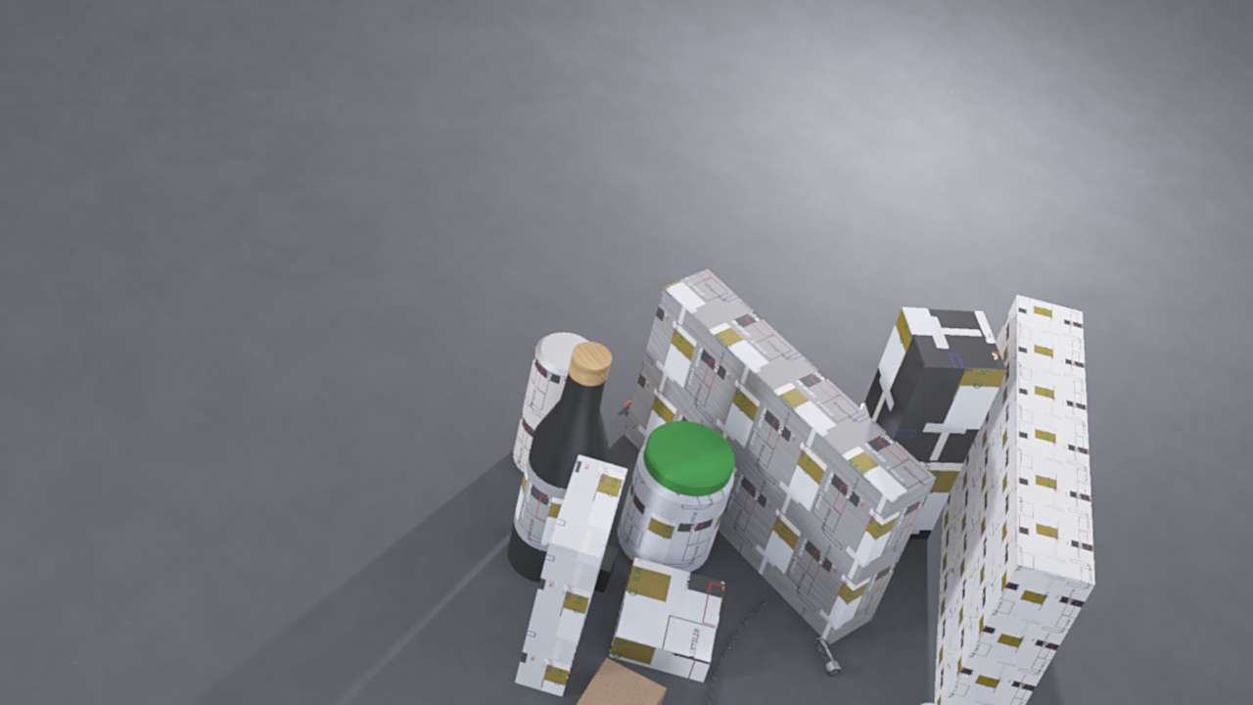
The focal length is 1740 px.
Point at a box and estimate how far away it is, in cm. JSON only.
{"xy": [570, 574], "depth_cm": 125.4}
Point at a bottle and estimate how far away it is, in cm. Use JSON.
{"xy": [559, 456], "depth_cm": 133.1}
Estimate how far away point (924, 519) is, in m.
1.525
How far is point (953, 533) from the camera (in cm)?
150.6
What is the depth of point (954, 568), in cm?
146.6
